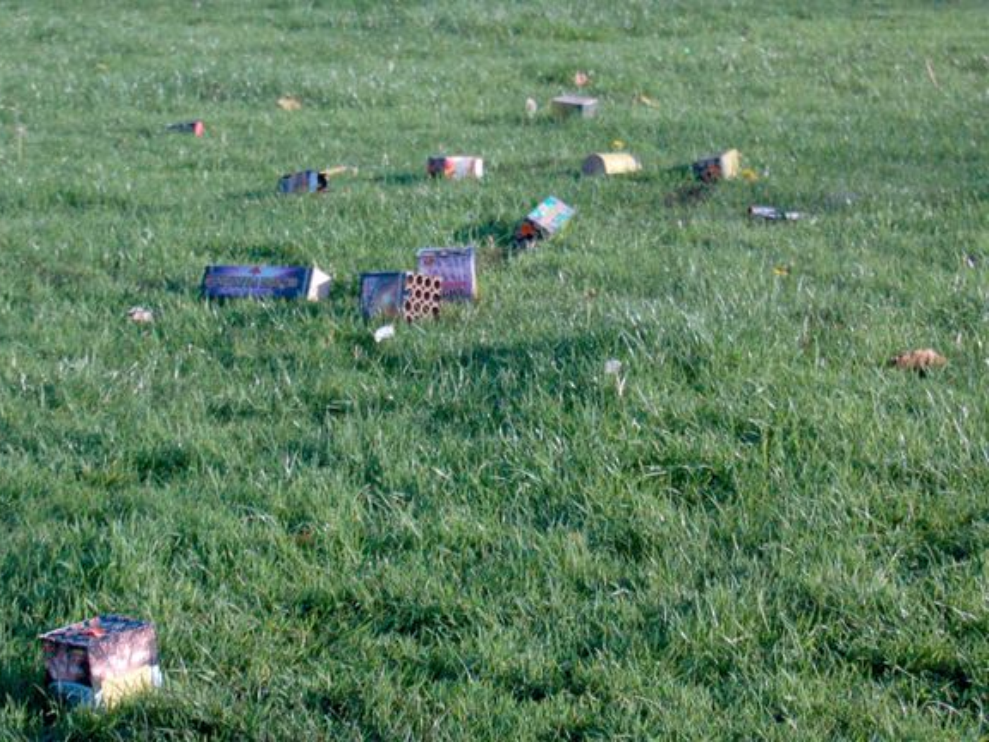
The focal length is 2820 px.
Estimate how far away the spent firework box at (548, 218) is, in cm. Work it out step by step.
Endpoints: (519, 245), (565, 202)
True size ≈ 33.7 cm
Apparent size = √((565 − 519)² + (245 − 202)²) = 63 px
Distance from the camera = focal length × true size ÷ apparent size = 2820 × 33.7 ÷ 63 = 1508.5 cm
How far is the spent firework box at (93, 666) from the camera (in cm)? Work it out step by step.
Endpoints: (42, 659), (158, 659)
True size ≈ 26.7 cm
Apparent size = 158 − 42 = 116 px
Distance from the camera = focal length × true size ÷ apparent size = 2820 × 26.7 ÷ 116 = 649.1 cm
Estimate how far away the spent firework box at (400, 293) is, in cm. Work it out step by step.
Endpoints: (359, 295), (443, 295)
True size ≈ 36.1 cm
Apparent size = 443 − 359 = 84 px
Distance from the camera = focal length × true size ÷ apparent size = 2820 × 36.1 ÷ 84 = 1211.9 cm
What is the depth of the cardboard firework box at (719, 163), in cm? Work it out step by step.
Endpoints: (692, 174), (741, 157)
True size ≈ 32.1 cm
Apparent size = √((741 − 692)² + (174 − 157)²) = 52 px
Distance from the camera = focal length × true size ÷ apparent size = 2820 × 32.1 ÷ 52 = 1740.8 cm
